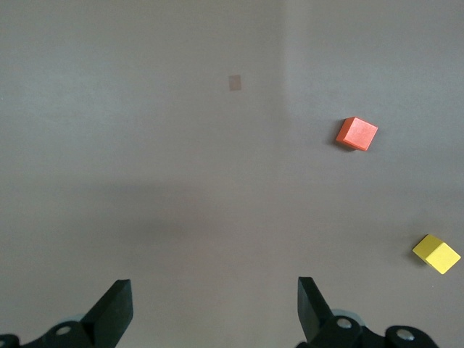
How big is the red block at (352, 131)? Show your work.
True size ≈ 6.0 cm
Edges: (342, 126), (371, 141)
Size in pixels = √((371 - 342)² + (141 - 126)²) = 33 px
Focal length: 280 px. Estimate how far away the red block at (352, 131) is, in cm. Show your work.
Depth = focal length × true size / size in pixels = 280 × 6.0 / 33 = 50.9 cm
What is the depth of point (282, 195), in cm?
58.8
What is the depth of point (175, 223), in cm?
60.6
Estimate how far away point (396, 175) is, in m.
0.572
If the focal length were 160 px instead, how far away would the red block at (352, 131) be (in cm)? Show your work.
Depth = focal length × true size / size in pixels = 160 × 6.0 / 33 = 29.1 cm
